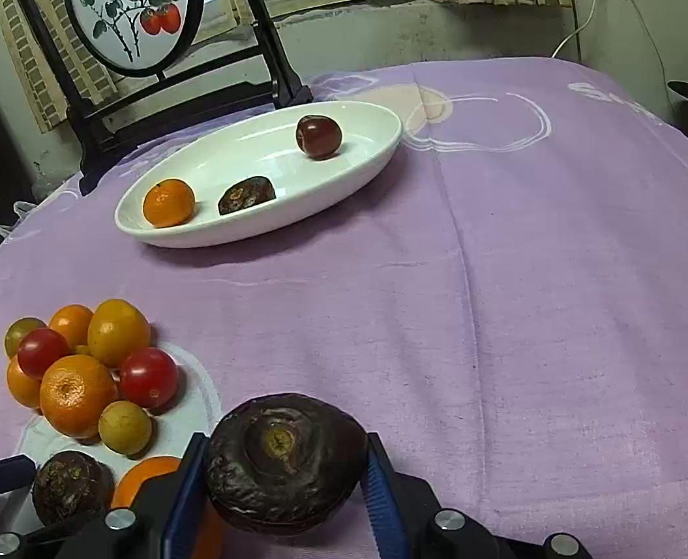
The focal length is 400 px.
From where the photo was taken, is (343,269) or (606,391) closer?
(606,391)

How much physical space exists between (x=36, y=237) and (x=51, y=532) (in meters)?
0.522

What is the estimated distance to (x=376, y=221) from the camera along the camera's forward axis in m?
0.256

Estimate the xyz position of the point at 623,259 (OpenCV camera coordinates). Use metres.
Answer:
(0.152, -0.017, 0.180)

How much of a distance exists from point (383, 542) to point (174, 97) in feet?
4.382

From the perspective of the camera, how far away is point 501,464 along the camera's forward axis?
122mm

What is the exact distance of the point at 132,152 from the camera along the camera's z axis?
0.610 meters

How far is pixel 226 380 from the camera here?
0.584 feet

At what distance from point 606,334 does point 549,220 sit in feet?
0.296

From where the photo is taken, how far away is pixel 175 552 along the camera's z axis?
0.061 m

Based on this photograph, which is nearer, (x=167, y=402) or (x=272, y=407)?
(x=272, y=407)

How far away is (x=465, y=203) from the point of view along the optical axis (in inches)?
9.79

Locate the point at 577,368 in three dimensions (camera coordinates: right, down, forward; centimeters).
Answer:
(9.6, 3.2, 14.1)

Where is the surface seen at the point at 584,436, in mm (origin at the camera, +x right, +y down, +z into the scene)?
(90, 51, 119)

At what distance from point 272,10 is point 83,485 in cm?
115.8

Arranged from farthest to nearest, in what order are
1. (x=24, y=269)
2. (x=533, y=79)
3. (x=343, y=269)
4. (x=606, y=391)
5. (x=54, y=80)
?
(x=54, y=80)
(x=533, y=79)
(x=24, y=269)
(x=343, y=269)
(x=606, y=391)

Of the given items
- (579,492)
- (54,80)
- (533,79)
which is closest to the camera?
(579,492)

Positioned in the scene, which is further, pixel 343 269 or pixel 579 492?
pixel 343 269

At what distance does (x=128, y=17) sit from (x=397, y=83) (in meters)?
0.381

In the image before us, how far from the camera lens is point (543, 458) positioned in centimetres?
11.8

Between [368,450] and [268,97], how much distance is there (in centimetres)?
49.8

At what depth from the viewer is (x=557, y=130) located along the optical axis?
0.304 metres

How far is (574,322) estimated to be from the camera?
0.159 metres
